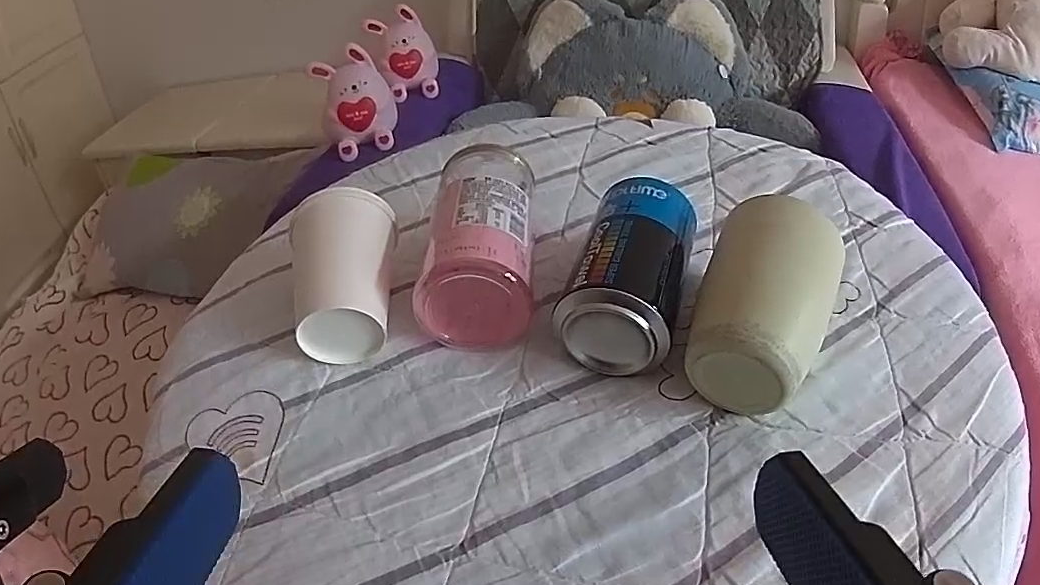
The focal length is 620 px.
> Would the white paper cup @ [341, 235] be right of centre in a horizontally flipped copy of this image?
yes
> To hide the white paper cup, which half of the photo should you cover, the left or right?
left
